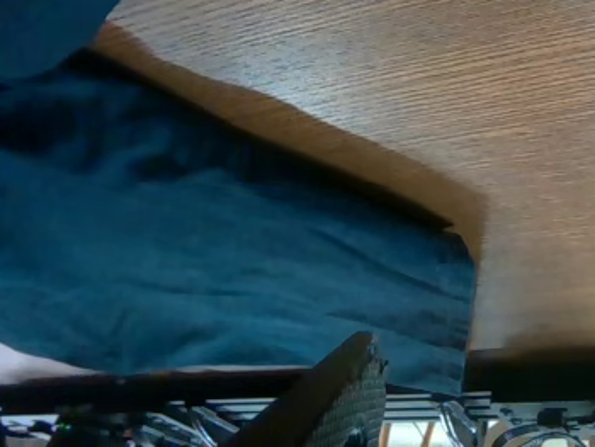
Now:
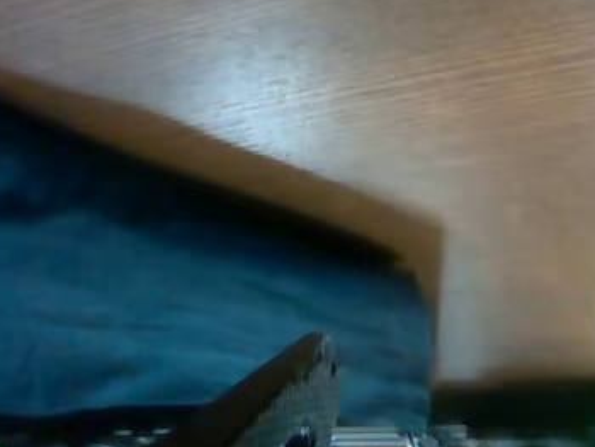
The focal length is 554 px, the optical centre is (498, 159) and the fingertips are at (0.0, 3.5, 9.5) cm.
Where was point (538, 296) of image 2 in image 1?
[560, 261]
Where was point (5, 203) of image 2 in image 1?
[159, 164]
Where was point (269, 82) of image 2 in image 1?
[359, 67]
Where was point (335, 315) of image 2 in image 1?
[389, 279]
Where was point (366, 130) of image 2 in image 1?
[429, 106]
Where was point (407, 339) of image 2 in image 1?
[449, 304]
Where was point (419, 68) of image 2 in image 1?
[475, 56]
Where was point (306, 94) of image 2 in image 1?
[387, 76]
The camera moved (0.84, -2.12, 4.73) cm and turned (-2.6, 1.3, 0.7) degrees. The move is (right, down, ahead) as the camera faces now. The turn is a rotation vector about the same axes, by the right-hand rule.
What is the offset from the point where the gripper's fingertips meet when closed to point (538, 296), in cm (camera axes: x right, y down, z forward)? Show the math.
Match in image 1: (560, 261)
Lens distortion: small
Without the rotation = (560, 261) rotated by (2.6, -1.3, -0.7) degrees = (548, 234)
Shift in y = 234 - 296 = -62 px
Pixels from centre = 234 - 159 = 75 px
Depth = (focal length * move down - pixels from centre * move ahead) / shift = (554 * (-2.12) - 75 * 4.73) / (-62) = (-1174.48 - 354.75) / (-62) = -1529.23 / (-62) = 24.7 cm
Right of the camera = (x - centre x) * depth / focal length = (538 - 498) * 24.7 / 554 = 1.8 cm
Down from the camera = (y - centre y) * depth / focal length = (296 - 159) * 24.7 / 554 = 6.1 cm
Offset = (right, down, depth) - fingertips = (1.8, 6.1, 24.7) - (0.0, 3.5, 9.5) = (1.8, 2.6, 15.2) cm
Between the fingers? no
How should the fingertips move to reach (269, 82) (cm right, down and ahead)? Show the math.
Match in image 1: (359, 67)
Lens distortion: small
Without the rotation = (359, 67) rotated by (2.6, -1.3, -0.7) degrees = (343, 42)
Shift in x = 343 - 269 = 74 px
Pixels from centre = 343 - 498 = -155 px
Depth = (focal length * move right - pixels from centre * move ahead) / shift = (554 * 0.84 - (-155) * 4.73) / 74 = (465.36 - (-733.15)) / 74 = 1198.51 / 74 = 16.2 cm
Right of the camera = (x - centre x) * depth / focal length = (269 - 498) * 16.2 / 554 = -6.7 cm
Down from the camera = (y - centre y) * depth / focal length = (82 - 159) * 16.2 / 554 = -2.3 cm
Offset = (right, down, depth) - fingertips = (-6.7, -2.3, 16.2) - (0.0, 3.5, 9.5) = (-6.7, -5.8, 6.7) cm
Between the fingers? no
